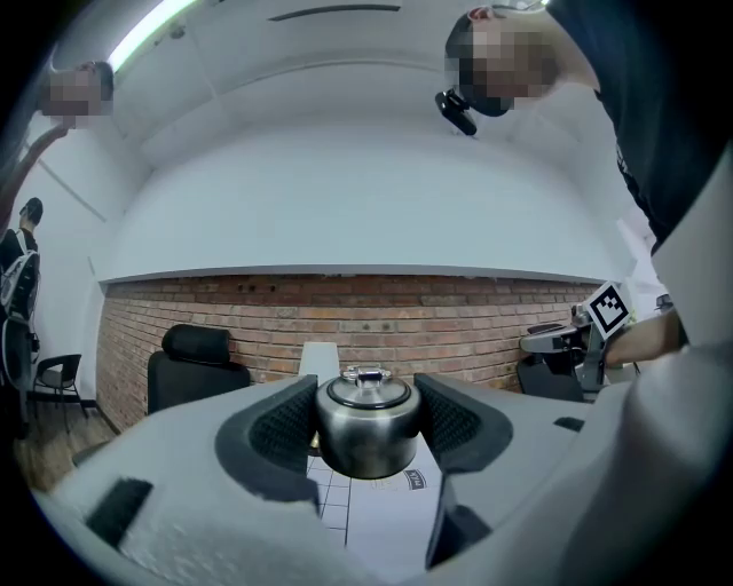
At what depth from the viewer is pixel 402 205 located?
0.773 m

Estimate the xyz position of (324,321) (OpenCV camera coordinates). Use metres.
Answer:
(-0.188, 0.134, 0.736)

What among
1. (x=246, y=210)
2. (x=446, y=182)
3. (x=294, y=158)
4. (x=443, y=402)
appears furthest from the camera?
(x=294, y=158)

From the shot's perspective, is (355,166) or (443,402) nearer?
(443,402)

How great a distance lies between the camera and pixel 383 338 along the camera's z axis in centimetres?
71.6

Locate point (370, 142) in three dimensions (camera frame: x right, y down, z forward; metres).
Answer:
(0.021, -1.033, 0.977)

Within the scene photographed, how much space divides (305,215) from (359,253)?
338 mm

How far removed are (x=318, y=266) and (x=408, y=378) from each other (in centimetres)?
59.5

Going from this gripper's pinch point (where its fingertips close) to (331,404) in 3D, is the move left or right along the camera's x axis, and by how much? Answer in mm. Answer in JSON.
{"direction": "left", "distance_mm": 24}

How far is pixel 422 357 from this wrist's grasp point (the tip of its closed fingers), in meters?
0.665

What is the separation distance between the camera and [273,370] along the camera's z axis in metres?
0.657

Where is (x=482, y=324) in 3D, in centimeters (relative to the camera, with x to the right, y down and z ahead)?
(55.9, 16.5, 73.7)

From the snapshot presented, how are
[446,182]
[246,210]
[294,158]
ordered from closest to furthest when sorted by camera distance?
[246,210] → [446,182] → [294,158]

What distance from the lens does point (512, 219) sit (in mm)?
777

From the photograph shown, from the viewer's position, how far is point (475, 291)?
2.599ft

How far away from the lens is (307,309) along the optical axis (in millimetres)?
751

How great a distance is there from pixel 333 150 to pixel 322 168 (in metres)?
0.227

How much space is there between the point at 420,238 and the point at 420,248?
0.053m

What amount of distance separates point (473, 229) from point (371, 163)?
69.2 cm

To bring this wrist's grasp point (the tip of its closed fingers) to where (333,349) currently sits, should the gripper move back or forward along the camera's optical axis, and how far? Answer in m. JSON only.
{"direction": "forward", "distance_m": 0.464}

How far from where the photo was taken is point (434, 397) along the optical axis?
71 millimetres

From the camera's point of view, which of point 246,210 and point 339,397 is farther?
point 246,210

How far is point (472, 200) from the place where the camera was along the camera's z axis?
0.803 m

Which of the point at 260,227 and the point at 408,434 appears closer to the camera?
the point at 408,434

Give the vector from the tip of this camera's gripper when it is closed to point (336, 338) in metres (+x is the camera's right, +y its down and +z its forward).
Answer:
(-0.142, 0.150, 0.602)

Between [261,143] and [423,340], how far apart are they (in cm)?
185.5

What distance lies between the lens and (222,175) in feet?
2.980
